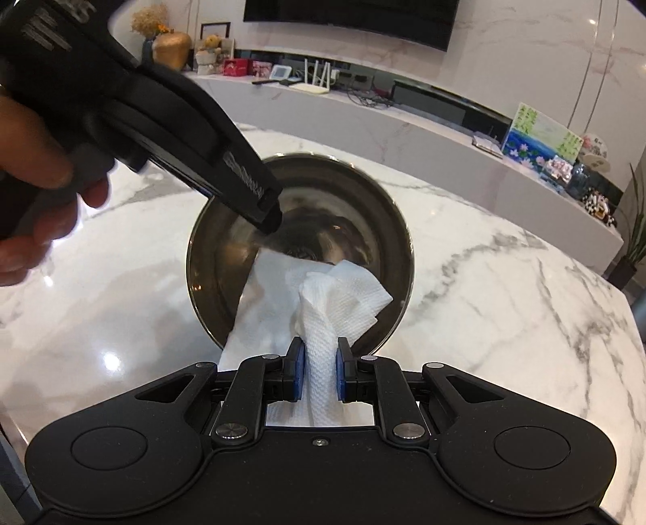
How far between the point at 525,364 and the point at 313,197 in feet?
0.789

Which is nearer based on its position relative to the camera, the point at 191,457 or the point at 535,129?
the point at 191,457

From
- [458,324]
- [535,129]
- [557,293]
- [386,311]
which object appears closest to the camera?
[386,311]

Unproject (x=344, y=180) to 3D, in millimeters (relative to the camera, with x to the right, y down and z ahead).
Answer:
(11, -44, 141)

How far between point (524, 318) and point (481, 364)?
98 mm

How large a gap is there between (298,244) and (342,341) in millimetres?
55

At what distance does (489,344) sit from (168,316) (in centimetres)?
27.1

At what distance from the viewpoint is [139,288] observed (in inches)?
8.67

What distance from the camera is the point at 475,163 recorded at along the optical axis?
3.834ft

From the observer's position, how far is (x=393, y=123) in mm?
1250

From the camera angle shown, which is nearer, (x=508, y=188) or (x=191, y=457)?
(x=191, y=457)

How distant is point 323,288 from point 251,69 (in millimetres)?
2041

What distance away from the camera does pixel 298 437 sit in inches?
2.16

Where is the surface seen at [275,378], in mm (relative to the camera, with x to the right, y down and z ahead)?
(-15, 34, 91)

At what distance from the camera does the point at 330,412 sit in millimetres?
104

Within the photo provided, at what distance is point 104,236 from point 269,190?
243 mm

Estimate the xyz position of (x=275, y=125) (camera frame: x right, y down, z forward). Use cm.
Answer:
(-25.1, -80.1, 151.0)

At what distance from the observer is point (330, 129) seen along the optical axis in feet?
4.584

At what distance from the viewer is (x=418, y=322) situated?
244mm

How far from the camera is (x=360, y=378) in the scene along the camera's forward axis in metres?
0.096

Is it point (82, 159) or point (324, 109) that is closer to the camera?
point (82, 159)

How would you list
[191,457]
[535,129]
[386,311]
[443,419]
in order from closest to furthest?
[191,457] → [443,419] → [386,311] → [535,129]

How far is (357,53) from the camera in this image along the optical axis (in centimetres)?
131.4
